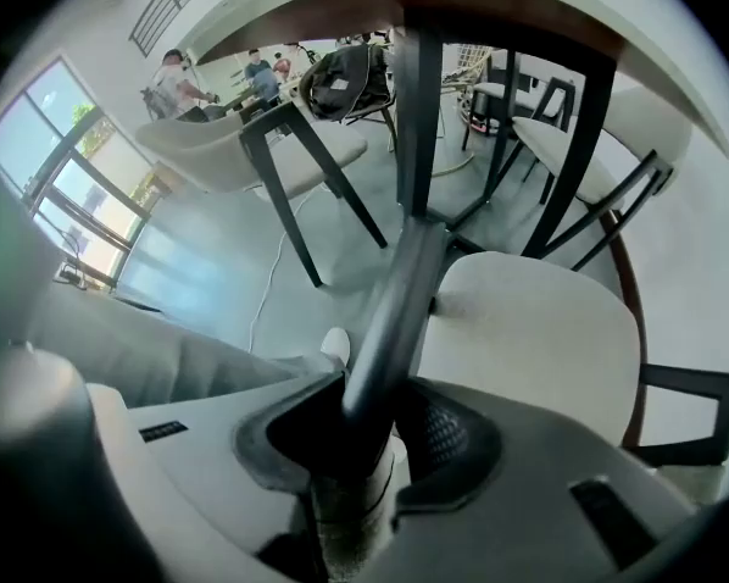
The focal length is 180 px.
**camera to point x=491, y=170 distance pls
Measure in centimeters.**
59.9

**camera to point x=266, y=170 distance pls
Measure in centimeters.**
32.5

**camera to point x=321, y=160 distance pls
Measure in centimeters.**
37.6

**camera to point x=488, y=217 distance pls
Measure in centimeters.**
74.9

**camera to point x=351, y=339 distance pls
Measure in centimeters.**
69.3

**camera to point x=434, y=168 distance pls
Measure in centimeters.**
94.1

